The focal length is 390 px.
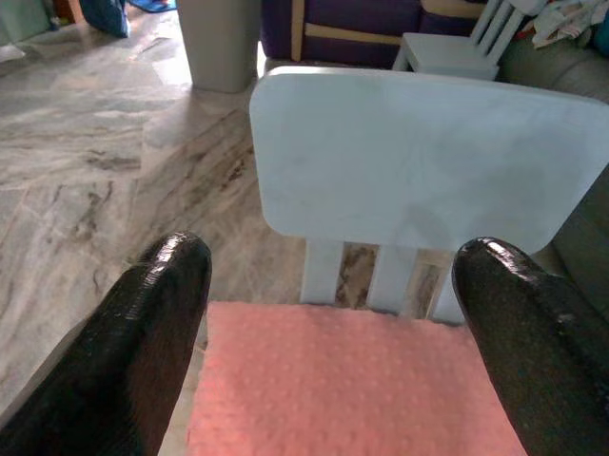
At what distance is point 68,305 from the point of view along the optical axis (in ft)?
2.914

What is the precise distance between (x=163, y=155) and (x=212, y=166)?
0.558 feet

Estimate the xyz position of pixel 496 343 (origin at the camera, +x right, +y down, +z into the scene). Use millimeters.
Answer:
(41, 24, 83)

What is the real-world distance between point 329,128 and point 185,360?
322 mm

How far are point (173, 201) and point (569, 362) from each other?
1142mm

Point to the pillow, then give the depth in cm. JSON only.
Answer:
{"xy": [343, 379], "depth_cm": 43.4}

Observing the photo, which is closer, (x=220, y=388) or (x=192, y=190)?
(x=220, y=388)

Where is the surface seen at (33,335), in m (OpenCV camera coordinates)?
(-0.594, 0.227, 0.840)

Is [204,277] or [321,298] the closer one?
[204,277]

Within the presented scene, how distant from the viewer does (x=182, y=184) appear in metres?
1.161

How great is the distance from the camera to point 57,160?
1194 mm

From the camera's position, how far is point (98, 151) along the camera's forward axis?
4.044 ft

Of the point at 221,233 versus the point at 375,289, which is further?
the point at 221,233

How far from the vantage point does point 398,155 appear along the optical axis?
0.390 meters

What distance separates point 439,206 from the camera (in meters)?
0.425

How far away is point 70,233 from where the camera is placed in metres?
1.016

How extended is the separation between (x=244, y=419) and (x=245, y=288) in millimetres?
541

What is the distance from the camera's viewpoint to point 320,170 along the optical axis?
40.5cm
